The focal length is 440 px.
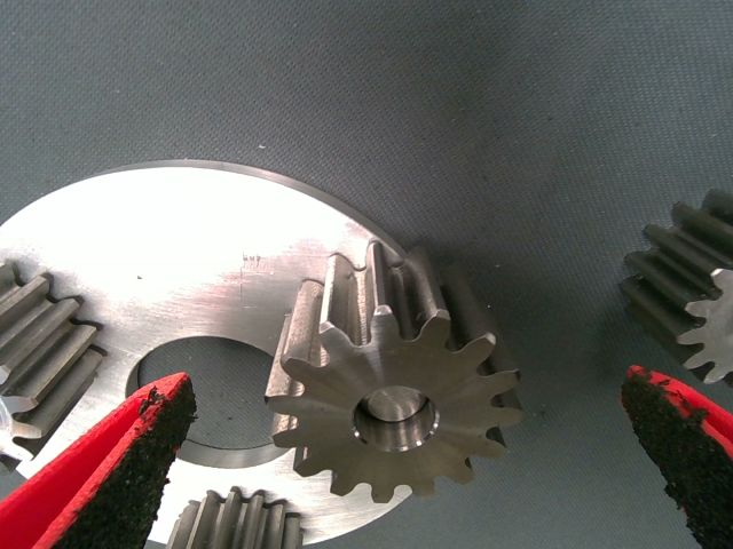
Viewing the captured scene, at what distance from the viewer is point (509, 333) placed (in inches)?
5.00

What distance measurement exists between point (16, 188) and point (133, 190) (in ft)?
0.097

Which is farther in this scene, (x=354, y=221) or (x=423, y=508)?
(x=423, y=508)

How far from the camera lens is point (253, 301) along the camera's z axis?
0.110m

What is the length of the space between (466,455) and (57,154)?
0.368ft

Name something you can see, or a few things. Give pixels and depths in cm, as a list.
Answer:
- larger gear [395, 396]: 9.2 cm
- smaller gear [687, 300]: 9.9 cm
- round silver disc [172, 276]: 10.6 cm

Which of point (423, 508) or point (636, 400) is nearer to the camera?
point (636, 400)

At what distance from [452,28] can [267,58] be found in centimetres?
4.0

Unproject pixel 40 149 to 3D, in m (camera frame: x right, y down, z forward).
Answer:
(-0.075, -0.027, 0.098)

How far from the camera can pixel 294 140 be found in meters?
0.101

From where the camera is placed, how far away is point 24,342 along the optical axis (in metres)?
0.095

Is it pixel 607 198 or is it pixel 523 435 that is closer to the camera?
pixel 607 198

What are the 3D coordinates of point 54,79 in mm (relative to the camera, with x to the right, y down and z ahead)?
(-68, -40, 93)

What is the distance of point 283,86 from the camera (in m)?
0.096

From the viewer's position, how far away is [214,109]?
3.82 inches

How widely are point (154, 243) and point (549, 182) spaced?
9.7 centimetres

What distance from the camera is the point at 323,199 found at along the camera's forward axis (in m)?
0.102

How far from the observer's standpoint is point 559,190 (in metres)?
0.110
